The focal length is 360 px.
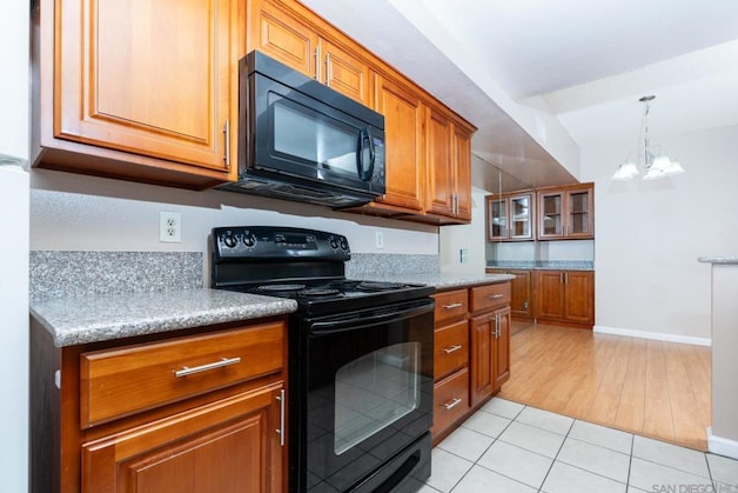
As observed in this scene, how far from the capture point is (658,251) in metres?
4.29

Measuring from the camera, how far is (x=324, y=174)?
1502 mm

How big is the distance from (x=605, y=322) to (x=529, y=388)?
2.71m

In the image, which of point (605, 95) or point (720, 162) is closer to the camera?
point (605, 95)

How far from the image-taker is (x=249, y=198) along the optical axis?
5.31ft

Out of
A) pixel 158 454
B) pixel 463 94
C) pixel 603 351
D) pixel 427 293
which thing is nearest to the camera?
pixel 158 454

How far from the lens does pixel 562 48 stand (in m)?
2.05

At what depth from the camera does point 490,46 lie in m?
2.05

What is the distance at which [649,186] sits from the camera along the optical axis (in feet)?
14.3

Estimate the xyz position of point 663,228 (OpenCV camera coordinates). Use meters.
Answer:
(3.51, -0.21, 4.26)

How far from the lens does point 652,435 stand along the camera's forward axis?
2.00 m

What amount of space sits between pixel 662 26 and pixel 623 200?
327cm

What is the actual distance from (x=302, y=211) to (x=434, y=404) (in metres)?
1.16

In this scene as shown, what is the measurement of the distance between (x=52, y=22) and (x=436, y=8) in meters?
1.56

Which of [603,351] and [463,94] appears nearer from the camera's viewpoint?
[463,94]

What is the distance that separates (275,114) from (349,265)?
980 mm

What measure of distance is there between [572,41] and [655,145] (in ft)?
11.0

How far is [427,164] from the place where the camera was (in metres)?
2.22

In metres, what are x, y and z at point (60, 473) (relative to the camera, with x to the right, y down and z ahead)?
(-0.60, 0.44, 0.70)

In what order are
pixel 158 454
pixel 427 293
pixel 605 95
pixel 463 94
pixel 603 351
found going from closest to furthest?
pixel 158 454 < pixel 427 293 < pixel 463 94 < pixel 605 95 < pixel 603 351

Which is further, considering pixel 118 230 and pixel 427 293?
pixel 427 293

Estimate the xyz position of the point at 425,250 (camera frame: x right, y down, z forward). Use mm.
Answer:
(439, 26, 2750)

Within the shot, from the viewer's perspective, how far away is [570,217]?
194 inches
